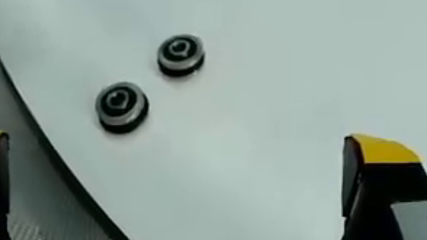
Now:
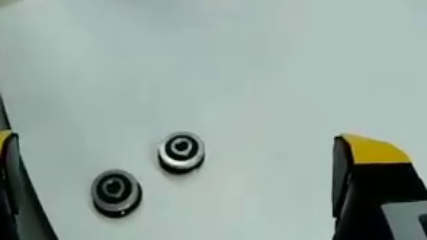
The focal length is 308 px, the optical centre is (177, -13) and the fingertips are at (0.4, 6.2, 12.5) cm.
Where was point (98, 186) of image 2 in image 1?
[101, 102]
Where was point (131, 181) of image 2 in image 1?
[135, 91]
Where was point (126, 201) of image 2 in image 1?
[132, 111]
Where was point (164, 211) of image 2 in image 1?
[171, 118]
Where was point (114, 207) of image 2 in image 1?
[120, 120]
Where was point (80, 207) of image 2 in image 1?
[85, 126]
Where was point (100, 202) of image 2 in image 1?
[106, 118]
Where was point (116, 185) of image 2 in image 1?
[121, 97]
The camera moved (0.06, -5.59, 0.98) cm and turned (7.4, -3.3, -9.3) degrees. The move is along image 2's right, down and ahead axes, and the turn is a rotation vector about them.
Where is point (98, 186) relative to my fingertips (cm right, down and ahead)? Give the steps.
In image 1: (101, 102)
Lens distortion: too large to triangulate
Depth by eye: about 21.7 cm
Right of the camera: about -6.8 cm
Down from the camera: about 17.0 cm
Offset = (right, down, depth) - fingertips = (-6.8, 17.0, 21.7) - (0.4, 6.2, 12.5) = (-7.2, 10.8, 9.2) cm
Between the fingers? no
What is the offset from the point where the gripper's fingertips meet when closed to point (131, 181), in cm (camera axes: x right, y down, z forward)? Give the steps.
In image 1: (135, 91)
Lens distortion: too large to triangulate
Depth by eye: about 22.3 cm
Right of the camera: about -3.9 cm
Down from the camera: about 16.4 cm
Offset = (right, down, depth) - fingertips = (-3.9, 16.4, 22.3) - (0.4, 6.2, 12.5) = (-4.3, 10.2, 9.8) cm
Between the fingers? no
